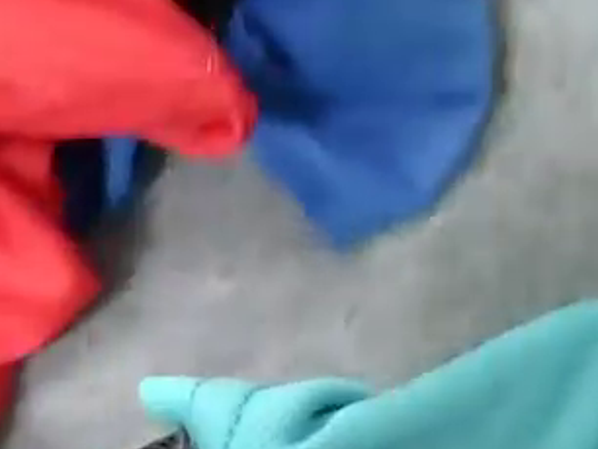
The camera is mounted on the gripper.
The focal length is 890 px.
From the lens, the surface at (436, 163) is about 226 millimetres away.
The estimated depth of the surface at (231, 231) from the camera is 236 millimetres.
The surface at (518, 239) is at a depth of 229 millimetres.
